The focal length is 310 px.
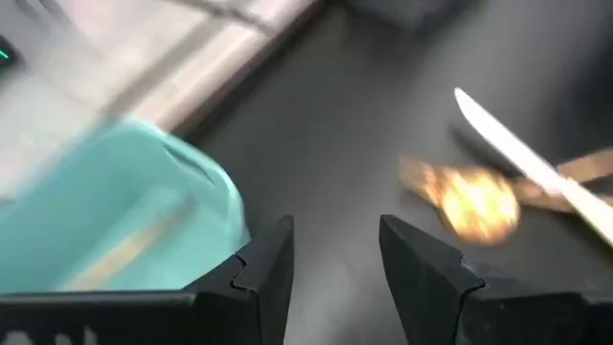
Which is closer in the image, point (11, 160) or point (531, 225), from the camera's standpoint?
point (531, 225)

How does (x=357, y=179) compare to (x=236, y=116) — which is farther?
(x=236, y=116)

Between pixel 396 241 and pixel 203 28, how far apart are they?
2.085 m

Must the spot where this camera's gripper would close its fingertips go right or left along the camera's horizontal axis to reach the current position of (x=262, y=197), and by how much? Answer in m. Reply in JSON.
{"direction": "left", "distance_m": 0.050}

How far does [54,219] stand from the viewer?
0.735 feet

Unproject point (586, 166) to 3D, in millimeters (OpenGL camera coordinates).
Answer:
(217, 7, -240)

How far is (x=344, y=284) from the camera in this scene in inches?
8.69

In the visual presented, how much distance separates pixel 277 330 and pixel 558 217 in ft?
0.792

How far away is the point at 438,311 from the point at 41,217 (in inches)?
10.38

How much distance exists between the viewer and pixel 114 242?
26.1cm

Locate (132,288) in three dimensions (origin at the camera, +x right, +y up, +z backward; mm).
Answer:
(-138, -88, -239)

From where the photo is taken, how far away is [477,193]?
23.0 cm

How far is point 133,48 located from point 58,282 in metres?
2.012

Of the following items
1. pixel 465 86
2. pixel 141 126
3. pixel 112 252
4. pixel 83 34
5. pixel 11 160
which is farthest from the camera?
pixel 83 34

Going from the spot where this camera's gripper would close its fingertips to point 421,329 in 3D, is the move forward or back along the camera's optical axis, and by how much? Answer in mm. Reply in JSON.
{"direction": "back", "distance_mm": 34}

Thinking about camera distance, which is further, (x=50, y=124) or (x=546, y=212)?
(x=50, y=124)

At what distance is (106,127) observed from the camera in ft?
0.737

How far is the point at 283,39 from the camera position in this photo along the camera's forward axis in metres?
0.361

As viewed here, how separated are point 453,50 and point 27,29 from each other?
9.457ft

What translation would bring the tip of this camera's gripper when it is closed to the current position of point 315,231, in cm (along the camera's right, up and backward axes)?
(-0.5, -2.5, -13.4)

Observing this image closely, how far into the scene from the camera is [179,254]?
0.249 meters

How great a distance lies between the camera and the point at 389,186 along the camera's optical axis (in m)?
0.255

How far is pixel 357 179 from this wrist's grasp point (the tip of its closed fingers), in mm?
156

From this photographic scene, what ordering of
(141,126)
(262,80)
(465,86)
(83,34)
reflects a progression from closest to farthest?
(141,126)
(465,86)
(262,80)
(83,34)

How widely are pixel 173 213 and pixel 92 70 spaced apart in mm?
2016

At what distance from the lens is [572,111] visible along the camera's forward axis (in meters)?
0.268

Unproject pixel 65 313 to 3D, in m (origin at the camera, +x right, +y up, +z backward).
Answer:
(-0.028, -0.016, -0.035)
